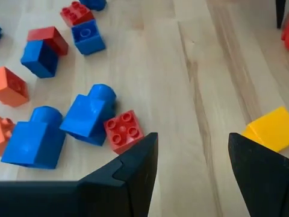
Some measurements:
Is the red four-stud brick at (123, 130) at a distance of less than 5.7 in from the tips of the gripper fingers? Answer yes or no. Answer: Yes
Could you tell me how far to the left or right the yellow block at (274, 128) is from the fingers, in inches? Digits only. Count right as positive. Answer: 3
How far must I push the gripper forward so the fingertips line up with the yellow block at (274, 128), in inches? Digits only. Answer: 2
